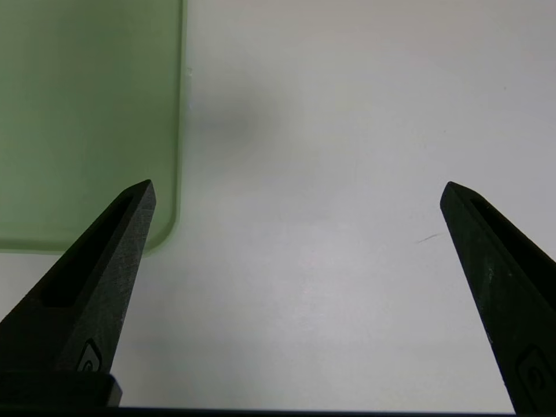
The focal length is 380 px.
Input: How far off is the surface at (427,241) from whoever took this picture?
Output: 30.6 cm
Input: What's the z-distance of the surface at (524,80) from the camera?
Output: 30.5 cm
Input: What's the camera depth reading for the surface at (263,24)?
Output: 27.7 cm
Input: Can you tell if the surface at (9,86) is more than 40 cm away from the camera?
Output: No
Input: how far the surface at (286,247) from the surface at (9,86)
Output: 23.1 cm
Input: Is the surface at (441,172) at less than 20 cm from the camera?
Output: No
